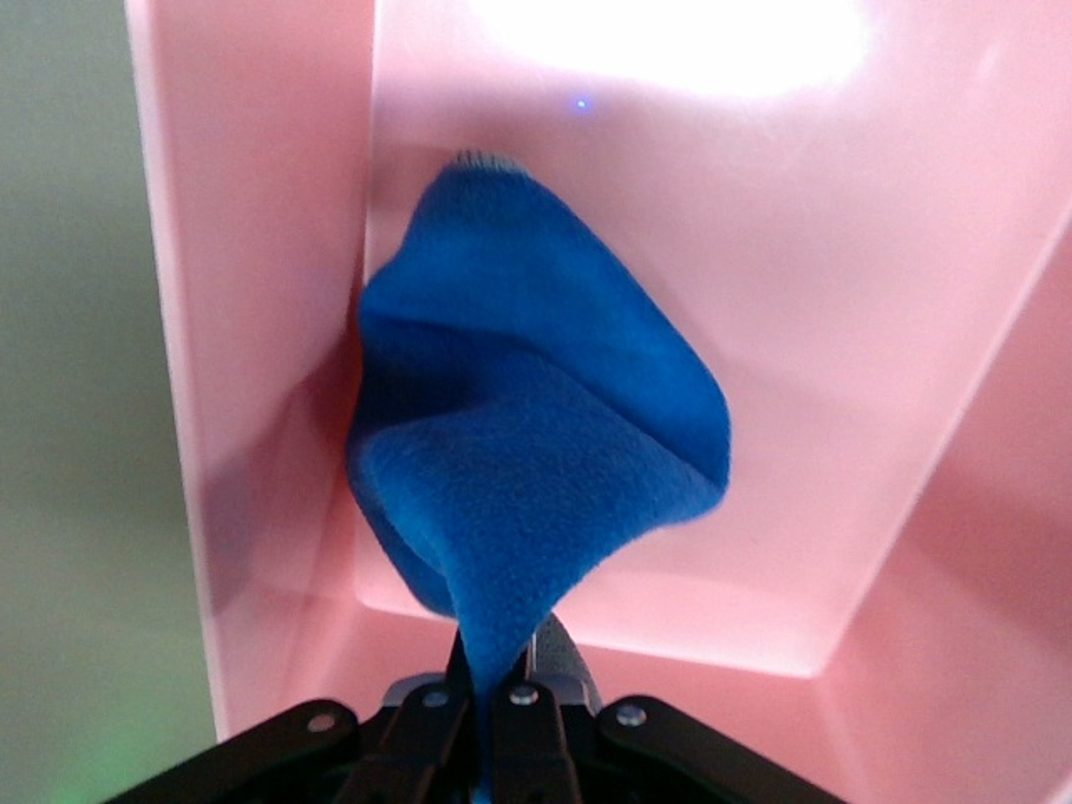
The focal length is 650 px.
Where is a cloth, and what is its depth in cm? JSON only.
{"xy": [526, 438], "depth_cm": 15.7}
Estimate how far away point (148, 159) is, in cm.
11.6
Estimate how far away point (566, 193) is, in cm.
20.7
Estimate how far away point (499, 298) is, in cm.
19.0
